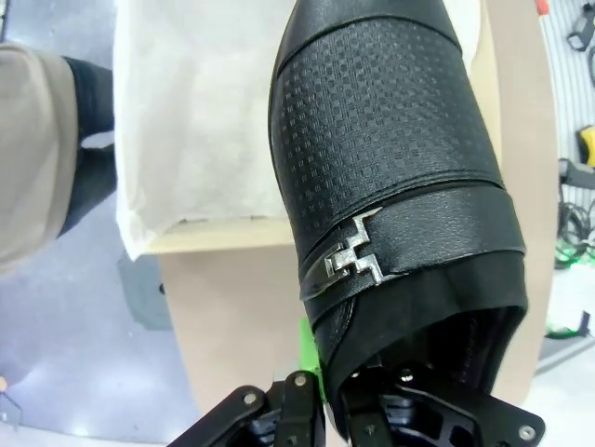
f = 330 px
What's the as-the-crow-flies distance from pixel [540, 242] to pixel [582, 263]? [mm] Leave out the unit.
247
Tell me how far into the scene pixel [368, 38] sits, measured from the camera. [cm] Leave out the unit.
9.5
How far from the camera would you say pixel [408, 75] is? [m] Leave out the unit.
0.093
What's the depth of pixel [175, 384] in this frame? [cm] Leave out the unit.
135.9
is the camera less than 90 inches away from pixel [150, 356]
yes
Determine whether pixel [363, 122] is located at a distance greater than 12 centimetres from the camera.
no
